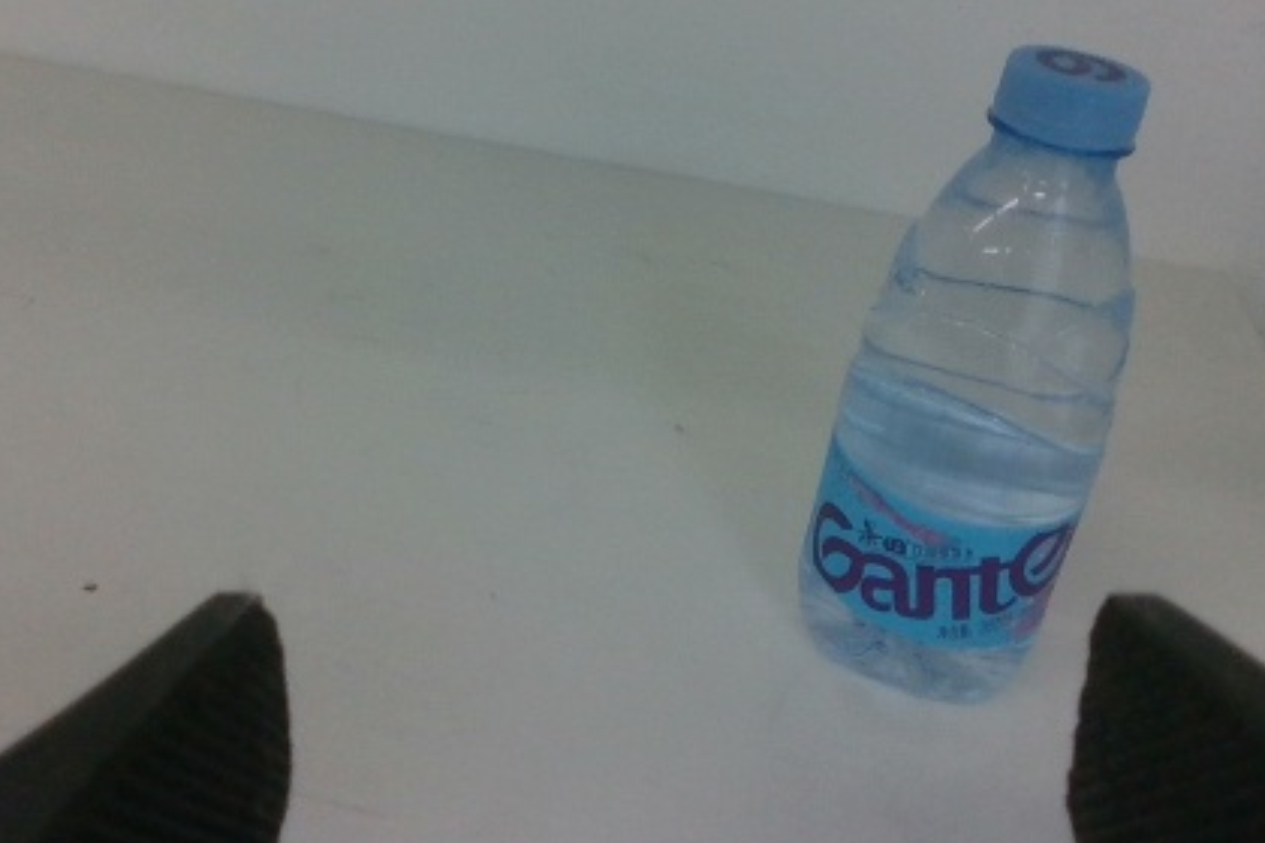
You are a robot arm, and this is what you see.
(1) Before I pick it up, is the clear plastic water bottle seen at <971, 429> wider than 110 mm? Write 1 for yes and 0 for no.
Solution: 0
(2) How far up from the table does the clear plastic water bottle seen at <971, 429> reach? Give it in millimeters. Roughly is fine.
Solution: I'd say 166 mm.
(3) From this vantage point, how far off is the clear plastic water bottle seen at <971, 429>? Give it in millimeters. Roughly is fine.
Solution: 318 mm from the camera.
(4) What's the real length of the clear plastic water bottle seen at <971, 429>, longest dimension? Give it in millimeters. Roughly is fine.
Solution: About 165 mm.
